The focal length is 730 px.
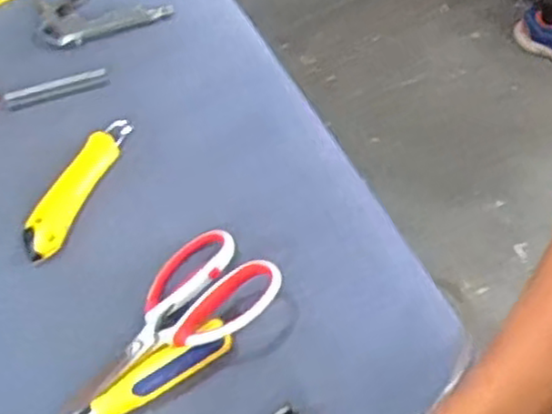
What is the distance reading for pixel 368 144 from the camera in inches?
61.83

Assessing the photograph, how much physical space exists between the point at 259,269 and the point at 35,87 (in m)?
0.328

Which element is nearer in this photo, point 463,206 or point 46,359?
point 46,359

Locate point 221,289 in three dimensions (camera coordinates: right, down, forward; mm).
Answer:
(-42, 63, 557)

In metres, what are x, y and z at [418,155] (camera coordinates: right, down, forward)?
(0.304, -0.111, 1.551)

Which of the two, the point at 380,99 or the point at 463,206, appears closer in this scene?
the point at 463,206

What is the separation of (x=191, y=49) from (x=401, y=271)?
0.325 meters

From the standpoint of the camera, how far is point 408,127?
5.234 ft

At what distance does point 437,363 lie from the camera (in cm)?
55.7

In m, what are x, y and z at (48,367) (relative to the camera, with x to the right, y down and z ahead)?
(-0.187, 0.132, 0.598)

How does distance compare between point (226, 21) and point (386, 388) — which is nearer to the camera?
point (386, 388)

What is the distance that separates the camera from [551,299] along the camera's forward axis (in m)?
0.362

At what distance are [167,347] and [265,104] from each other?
0.941 feet

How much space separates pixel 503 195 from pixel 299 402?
41.99 inches

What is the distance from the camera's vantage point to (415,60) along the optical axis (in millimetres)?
1692

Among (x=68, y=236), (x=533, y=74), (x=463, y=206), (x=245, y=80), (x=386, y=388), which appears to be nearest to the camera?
(x=386, y=388)

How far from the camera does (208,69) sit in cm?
74.1

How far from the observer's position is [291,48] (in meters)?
1.777

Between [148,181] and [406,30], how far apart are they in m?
1.243

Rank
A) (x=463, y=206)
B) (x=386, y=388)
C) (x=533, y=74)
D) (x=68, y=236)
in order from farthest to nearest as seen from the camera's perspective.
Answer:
(x=533, y=74), (x=463, y=206), (x=68, y=236), (x=386, y=388)

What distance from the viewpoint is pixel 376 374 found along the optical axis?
0.556 m

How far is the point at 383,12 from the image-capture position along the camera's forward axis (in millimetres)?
1810

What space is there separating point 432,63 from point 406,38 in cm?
10.4
